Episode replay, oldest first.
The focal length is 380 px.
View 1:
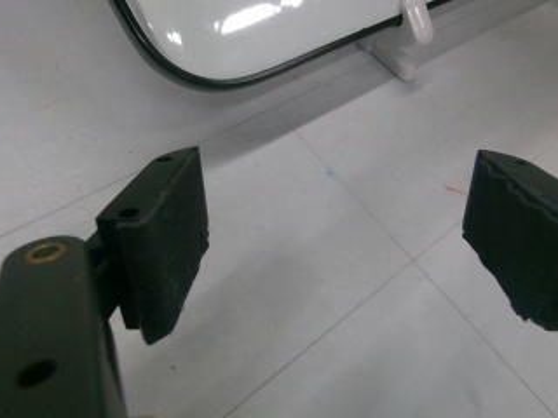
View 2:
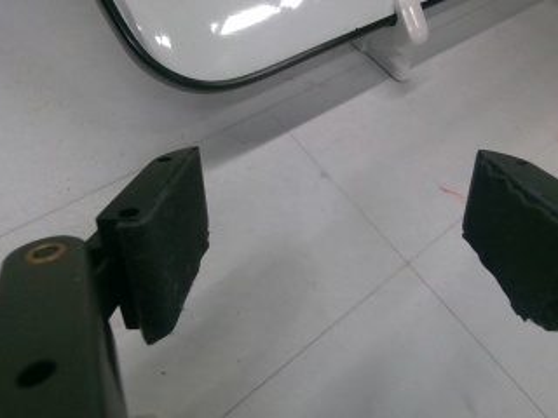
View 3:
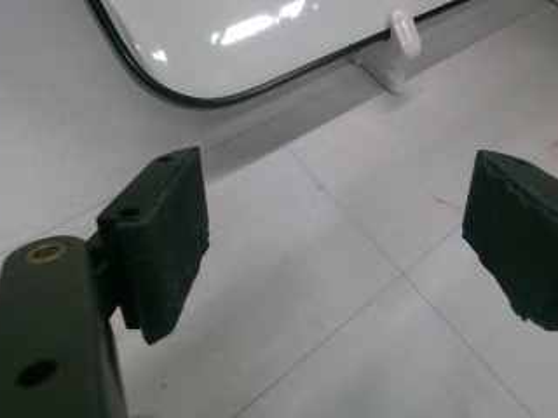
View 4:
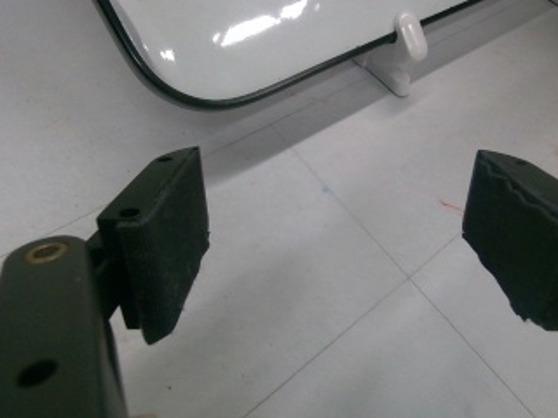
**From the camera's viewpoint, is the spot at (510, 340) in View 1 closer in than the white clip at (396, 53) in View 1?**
Yep.

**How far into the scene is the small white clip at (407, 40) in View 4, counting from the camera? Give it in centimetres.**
Roughly 16.7 cm from the viewpoint.

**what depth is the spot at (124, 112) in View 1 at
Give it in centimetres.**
Estimated at 17.0 cm.

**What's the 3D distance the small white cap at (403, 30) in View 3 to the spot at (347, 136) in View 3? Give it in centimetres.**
Approximately 5.4 cm.

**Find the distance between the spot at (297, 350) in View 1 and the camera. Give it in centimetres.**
It's roughly 12.4 cm from the lens.

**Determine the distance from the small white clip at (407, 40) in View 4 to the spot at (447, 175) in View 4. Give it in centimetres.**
6.4 cm or so.

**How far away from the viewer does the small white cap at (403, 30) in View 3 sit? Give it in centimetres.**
Around 16.7 cm.

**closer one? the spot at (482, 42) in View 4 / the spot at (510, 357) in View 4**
Should be the spot at (510, 357) in View 4.

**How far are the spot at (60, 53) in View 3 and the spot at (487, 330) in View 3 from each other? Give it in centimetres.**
Around 22.9 cm, point to point.

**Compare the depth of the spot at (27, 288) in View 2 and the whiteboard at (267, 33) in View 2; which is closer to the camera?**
That would be the spot at (27, 288) in View 2.

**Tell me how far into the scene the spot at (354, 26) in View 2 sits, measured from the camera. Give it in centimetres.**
15.7 cm from the camera.

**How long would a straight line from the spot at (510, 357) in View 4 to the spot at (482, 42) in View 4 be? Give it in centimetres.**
It comes to 18.8 cm.

